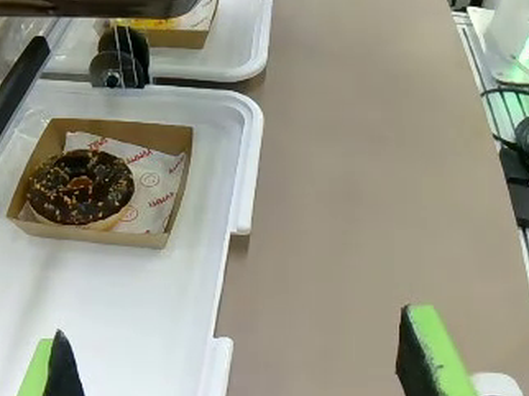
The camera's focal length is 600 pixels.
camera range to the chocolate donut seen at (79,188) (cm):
51.1
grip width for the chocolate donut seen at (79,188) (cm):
9.1
